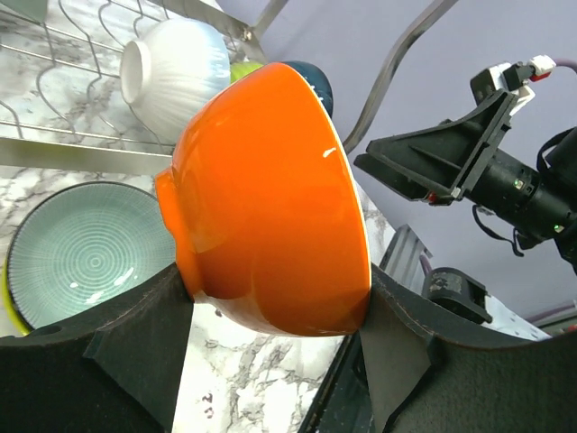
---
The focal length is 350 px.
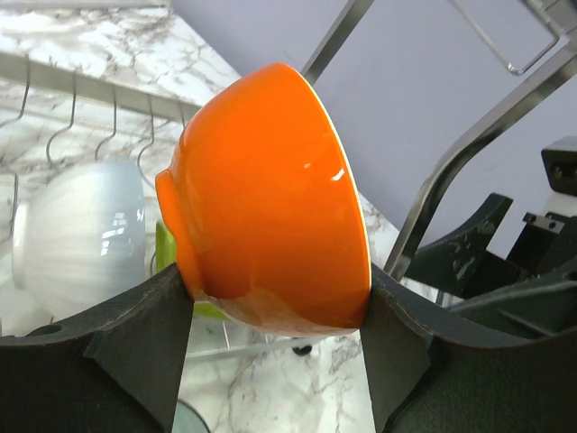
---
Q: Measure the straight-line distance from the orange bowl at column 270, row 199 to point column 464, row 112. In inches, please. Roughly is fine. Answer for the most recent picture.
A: 21in
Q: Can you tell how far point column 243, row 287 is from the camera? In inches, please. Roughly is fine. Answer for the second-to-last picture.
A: 5in
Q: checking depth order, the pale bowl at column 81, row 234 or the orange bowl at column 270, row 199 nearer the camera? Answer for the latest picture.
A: The orange bowl
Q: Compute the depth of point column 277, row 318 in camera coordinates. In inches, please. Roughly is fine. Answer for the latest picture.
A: 5in
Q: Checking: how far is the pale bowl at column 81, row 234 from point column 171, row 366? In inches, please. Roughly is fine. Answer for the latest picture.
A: 5in
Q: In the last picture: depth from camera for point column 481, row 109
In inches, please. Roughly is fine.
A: 21in
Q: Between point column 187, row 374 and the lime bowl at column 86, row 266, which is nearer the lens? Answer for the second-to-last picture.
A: The lime bowl at column 86, row 266
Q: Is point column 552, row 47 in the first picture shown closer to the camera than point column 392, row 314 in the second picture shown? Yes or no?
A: No
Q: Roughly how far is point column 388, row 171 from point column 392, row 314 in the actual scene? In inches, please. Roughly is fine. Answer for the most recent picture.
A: 23in
